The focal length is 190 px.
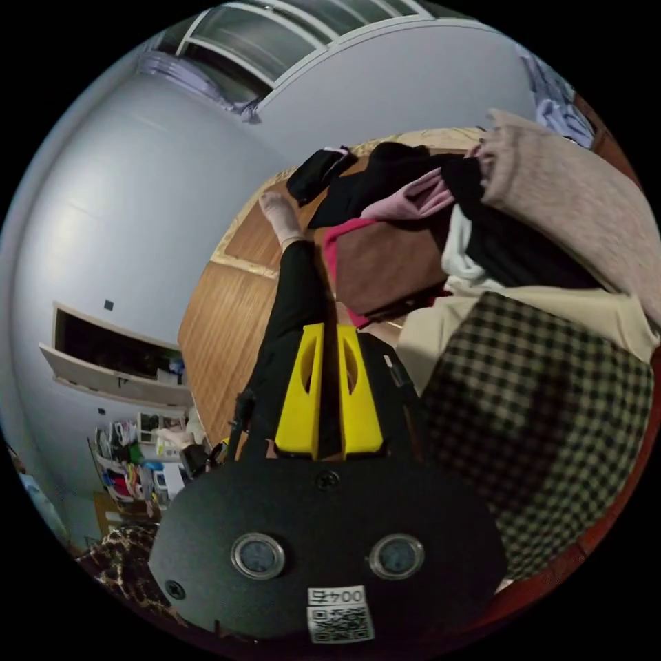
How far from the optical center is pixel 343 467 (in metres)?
0.05
